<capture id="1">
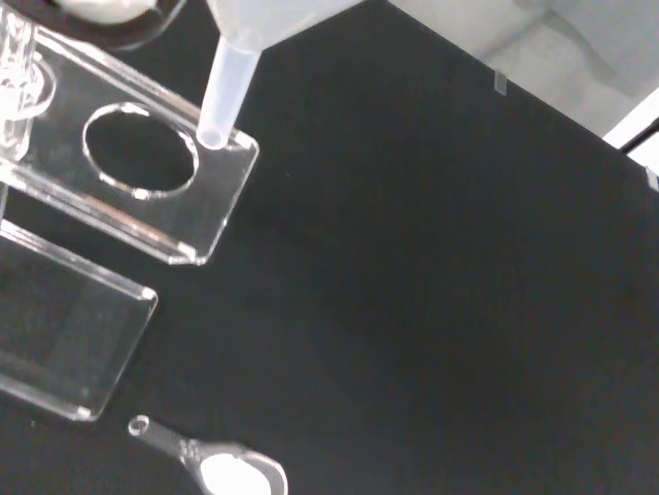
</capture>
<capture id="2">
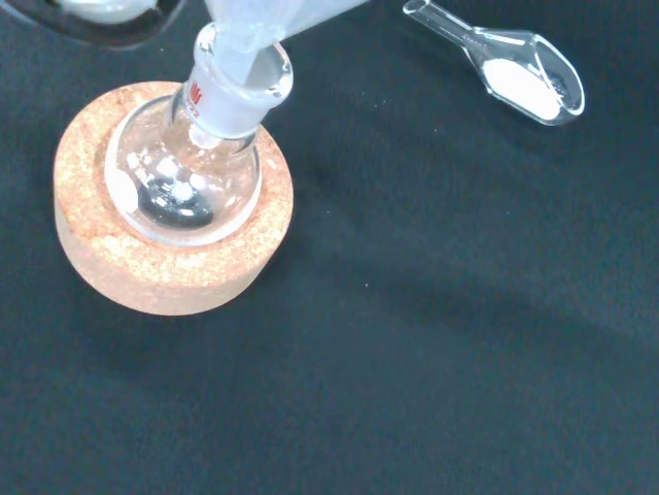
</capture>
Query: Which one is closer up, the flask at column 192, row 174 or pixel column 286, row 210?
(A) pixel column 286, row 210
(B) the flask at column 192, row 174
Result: B
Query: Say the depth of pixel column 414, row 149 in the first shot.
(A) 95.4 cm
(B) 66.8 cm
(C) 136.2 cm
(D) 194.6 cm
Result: B
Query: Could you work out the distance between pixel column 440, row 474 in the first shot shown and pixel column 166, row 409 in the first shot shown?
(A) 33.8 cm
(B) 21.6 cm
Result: B
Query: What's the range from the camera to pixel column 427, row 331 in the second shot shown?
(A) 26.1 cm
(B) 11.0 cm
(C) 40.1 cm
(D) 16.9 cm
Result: A
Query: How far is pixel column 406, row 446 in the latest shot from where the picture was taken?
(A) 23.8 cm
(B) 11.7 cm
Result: A
